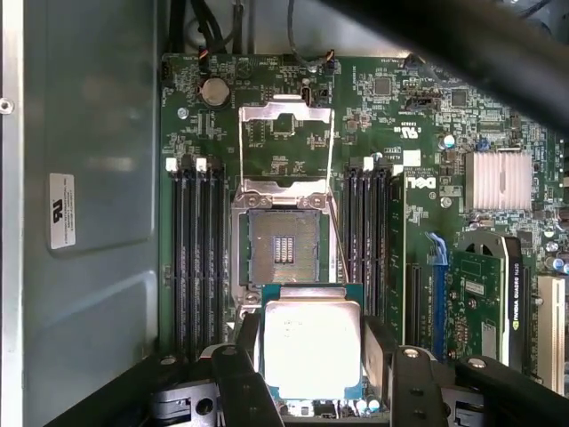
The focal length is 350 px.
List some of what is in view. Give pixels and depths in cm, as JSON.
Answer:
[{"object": "socket", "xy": [283, 249], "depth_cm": 25.4}, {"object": "motherboard", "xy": [391, 116], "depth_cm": 25.9}]

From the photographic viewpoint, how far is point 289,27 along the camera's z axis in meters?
0.270

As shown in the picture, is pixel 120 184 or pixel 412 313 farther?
pixel 412 313

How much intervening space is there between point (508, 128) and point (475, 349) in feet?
0.538

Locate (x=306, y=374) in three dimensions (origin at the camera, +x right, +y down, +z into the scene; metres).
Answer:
(0.009, 0.068, 0.151)

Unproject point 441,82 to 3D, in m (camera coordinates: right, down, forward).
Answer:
(0.117, -0.101, 0.260)

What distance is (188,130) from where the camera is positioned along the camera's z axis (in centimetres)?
25.4

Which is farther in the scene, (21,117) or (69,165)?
(69,165)

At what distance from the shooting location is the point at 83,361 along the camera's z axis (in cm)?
16.3

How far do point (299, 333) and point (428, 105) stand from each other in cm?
19.8

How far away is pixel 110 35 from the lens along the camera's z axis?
18.0 centimetres

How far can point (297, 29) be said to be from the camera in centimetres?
27.2

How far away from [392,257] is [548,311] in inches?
4.86

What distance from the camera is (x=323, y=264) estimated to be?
0.839 feet

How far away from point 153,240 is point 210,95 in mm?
110

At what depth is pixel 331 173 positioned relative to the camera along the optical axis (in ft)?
0.845

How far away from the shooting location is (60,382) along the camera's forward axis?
145 mm
